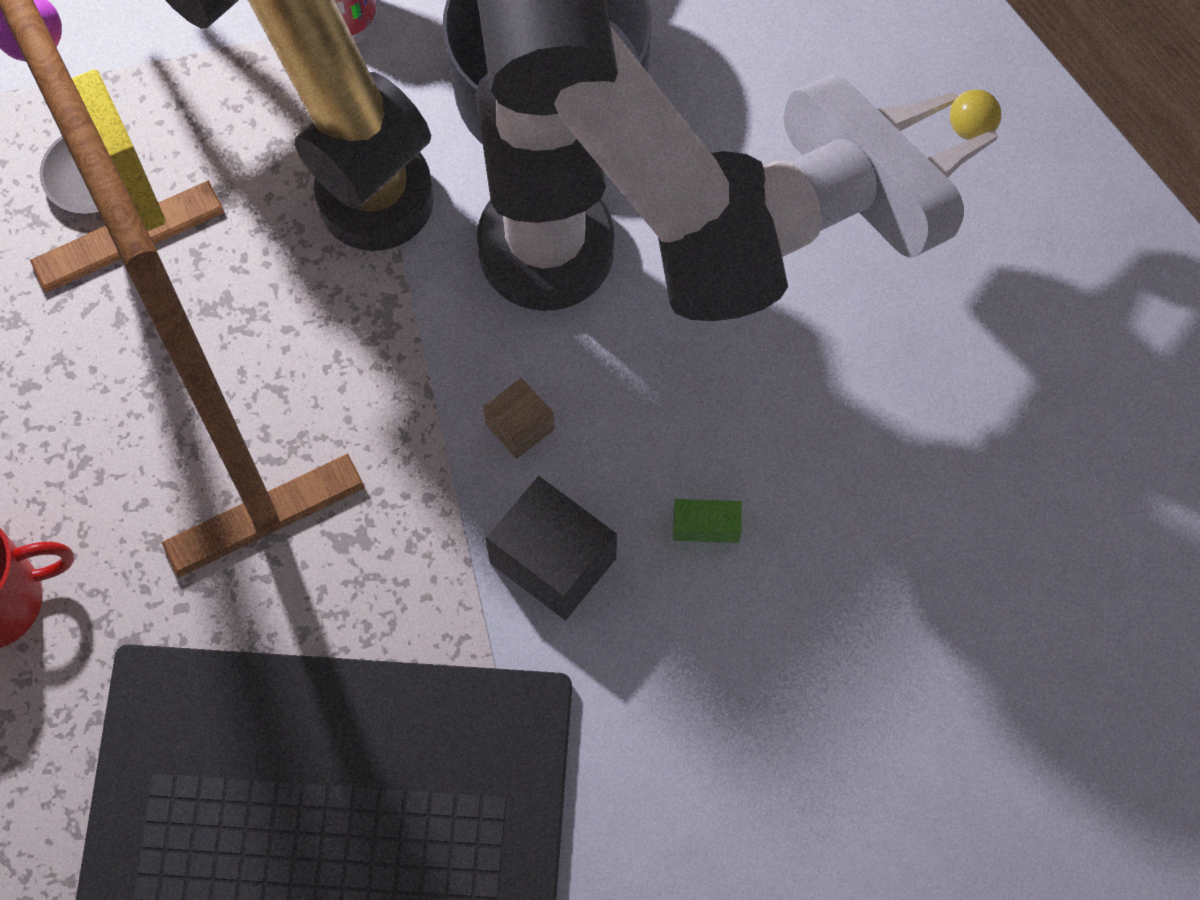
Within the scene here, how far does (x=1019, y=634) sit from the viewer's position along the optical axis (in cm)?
154.4

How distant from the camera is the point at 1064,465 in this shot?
1.594m

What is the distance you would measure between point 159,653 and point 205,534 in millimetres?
99

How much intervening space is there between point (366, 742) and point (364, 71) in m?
0.505

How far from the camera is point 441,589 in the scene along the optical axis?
61.26 inches

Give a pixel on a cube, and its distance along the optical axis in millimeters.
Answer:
[519,418], 1567 millimeters

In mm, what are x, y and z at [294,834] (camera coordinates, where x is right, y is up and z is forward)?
(-224, -282, 1476)

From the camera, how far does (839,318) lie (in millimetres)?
1640

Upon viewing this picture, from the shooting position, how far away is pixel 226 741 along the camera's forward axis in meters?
1.501

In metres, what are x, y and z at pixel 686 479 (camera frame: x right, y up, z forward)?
(0.068, -0.023, 1.590)

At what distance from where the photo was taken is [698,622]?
1548mm

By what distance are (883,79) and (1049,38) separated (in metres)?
0.927

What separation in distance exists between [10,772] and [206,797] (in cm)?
15.3

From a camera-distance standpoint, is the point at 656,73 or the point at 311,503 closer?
the point at 311,503

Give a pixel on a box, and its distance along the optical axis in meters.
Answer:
(552, 547), 1.504 meters

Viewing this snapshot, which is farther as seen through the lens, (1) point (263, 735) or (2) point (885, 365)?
(2) point (885, 365)

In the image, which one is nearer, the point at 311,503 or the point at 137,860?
the point at 137,860

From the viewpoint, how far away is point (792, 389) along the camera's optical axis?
63.69 inches

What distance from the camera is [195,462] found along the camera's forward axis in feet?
5.231
